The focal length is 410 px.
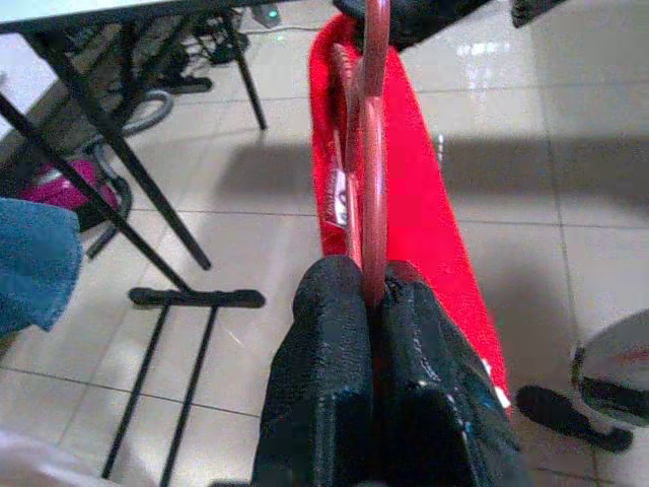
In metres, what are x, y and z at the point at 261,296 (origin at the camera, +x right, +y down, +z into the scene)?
(-0.169, 0.135, 1.040)

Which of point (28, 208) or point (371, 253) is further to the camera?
point (28, 208)

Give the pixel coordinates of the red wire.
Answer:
[367, 172]

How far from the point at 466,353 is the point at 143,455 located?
3.427ft

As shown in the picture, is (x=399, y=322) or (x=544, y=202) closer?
(x=399, y=322)

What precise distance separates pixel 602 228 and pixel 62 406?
1395 mm

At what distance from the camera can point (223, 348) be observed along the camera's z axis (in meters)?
1.003

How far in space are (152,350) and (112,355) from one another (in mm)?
122

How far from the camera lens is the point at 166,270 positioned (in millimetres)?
984

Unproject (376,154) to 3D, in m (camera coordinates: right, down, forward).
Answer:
(0.009, -0.016, 0.076)

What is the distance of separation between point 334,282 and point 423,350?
22 mm

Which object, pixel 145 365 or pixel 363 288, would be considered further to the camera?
pixel 145 365

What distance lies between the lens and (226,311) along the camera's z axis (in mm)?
1056

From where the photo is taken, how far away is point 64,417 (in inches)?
39.30

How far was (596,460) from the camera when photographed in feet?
2.541

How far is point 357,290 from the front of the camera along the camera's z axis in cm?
7.7

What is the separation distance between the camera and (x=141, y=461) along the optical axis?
898 mm

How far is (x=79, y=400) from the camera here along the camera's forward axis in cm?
101.6
